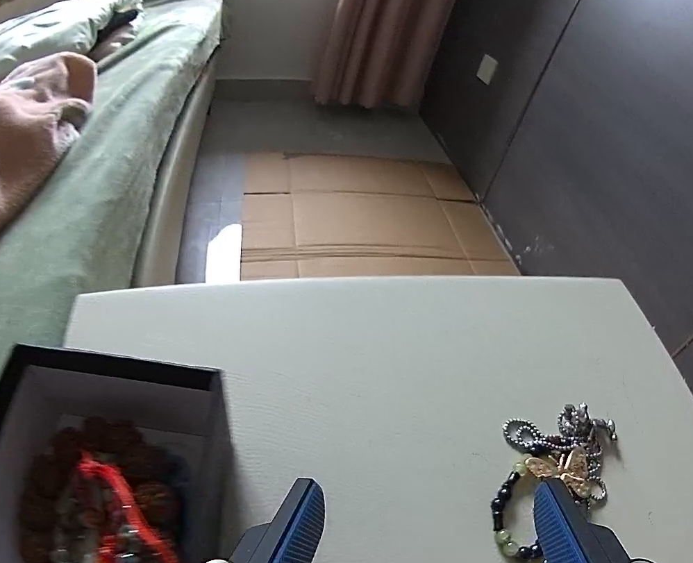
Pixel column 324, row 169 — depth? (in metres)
1.250
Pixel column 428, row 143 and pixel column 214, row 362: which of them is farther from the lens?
pixel column 428, row 143
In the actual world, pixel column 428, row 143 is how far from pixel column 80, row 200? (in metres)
1.357
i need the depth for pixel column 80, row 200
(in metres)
0.323
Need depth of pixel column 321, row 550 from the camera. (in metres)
0.159
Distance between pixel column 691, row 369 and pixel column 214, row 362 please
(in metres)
0.711
